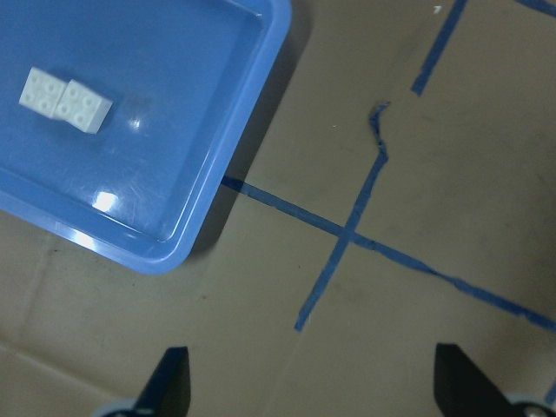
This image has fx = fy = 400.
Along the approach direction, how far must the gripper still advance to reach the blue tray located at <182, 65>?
20.6 cm
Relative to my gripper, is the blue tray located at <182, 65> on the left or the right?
left
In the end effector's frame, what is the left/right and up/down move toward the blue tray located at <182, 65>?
left 9.7 cm / up 16.5 cm
